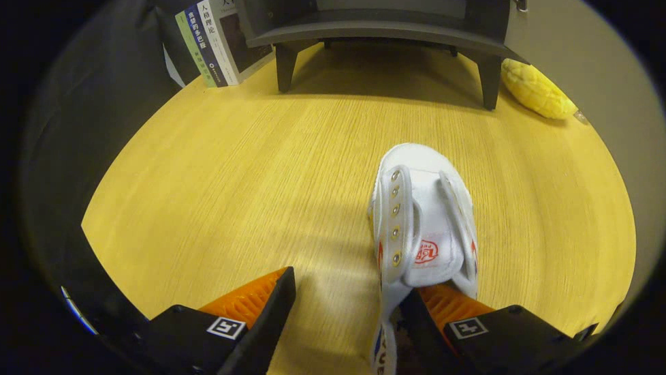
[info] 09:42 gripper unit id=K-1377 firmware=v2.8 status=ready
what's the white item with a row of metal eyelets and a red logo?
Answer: a shoe
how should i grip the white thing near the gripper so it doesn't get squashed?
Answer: gently, by its side or heel
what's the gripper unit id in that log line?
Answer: K-1377
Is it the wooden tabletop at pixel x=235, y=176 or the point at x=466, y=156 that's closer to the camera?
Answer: the point at x=466, y=156
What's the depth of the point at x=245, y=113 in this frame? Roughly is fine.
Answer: ~318 millimeters
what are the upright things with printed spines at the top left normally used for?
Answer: reading
